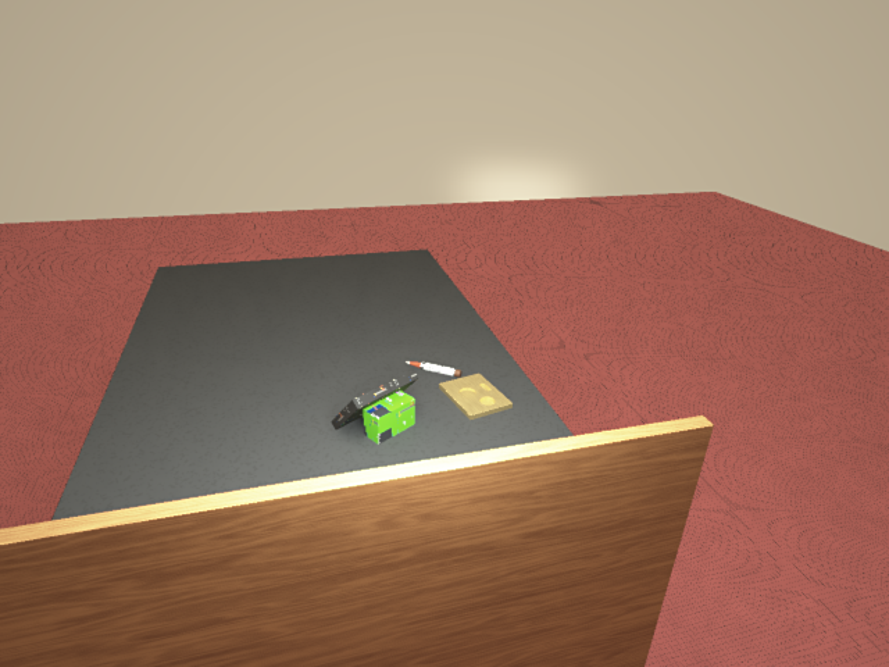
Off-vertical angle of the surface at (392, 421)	0 deg
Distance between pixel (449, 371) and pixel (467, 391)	7.0 cm
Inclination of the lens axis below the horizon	27 deg
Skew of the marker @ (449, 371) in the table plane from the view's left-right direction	21 deg
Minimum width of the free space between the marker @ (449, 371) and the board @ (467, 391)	1.2 cm
